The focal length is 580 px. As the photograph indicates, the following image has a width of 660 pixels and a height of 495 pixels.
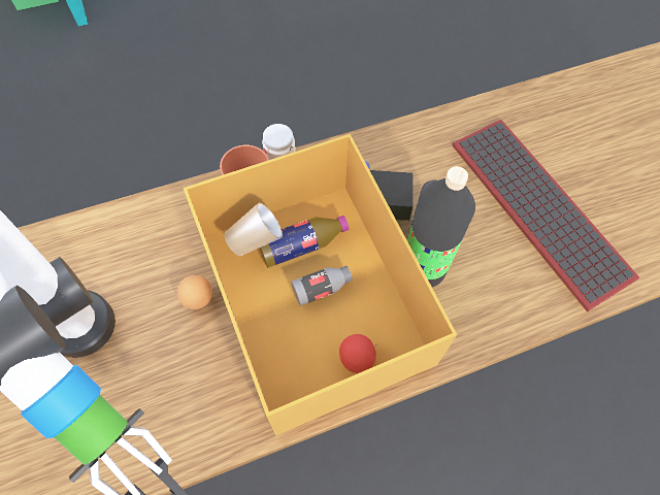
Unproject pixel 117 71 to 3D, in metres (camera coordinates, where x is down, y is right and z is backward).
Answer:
(-0.681, -0.823, -2.285)

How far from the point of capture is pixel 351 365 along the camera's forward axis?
0.95m

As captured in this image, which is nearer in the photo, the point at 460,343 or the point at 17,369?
the point at 17,369

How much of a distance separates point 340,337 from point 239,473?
81.6 centimetres

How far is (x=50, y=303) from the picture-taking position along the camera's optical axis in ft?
2.87

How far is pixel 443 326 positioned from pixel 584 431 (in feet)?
3.54

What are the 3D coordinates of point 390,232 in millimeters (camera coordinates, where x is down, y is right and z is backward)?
(-25, 103, -980)

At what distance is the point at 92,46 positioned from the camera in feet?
7.68

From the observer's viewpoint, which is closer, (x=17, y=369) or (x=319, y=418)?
(x=17, y=369)

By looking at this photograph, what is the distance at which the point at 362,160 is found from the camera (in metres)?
0.99

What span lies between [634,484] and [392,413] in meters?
0.72

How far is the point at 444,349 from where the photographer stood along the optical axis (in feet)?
2.99

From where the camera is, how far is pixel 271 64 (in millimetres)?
2314

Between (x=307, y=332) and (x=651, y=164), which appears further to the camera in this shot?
(x=651, y=164)

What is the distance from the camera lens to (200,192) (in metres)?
0.99

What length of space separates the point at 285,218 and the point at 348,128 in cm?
112.6

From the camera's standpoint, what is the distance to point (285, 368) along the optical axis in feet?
3.28
